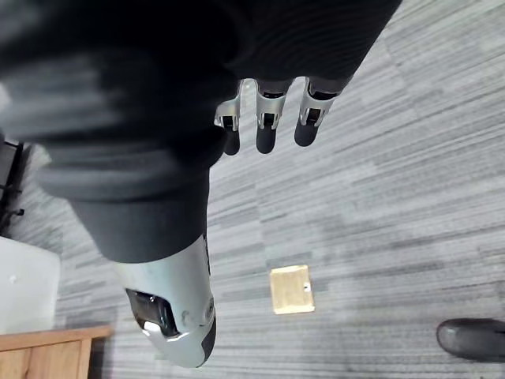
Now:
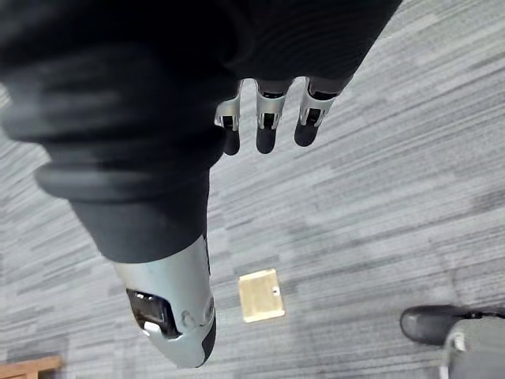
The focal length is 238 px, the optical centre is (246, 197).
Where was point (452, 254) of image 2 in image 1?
[501, 265]
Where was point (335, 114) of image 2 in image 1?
[382, 106]
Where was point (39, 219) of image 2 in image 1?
hidden
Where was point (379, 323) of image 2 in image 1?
[414, 330]
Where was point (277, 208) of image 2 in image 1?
[312, 204]
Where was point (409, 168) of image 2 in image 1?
[462, 169]
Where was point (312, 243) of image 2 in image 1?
[347, 242]
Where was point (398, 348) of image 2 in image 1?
[431, 356]
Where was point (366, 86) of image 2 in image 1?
[419, 75]
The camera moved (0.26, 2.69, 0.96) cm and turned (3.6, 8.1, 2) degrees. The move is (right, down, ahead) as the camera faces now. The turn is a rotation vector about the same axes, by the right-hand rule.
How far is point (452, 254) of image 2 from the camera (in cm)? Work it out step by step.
In image 1: (501, 265)
Lens distortion: too large to triangulate
Depth by eye ≈ 48.9 cm
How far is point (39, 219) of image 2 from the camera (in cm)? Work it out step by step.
In image 1: hidden, so can't triangulate
Depth by eye ≈ 125.9 cm
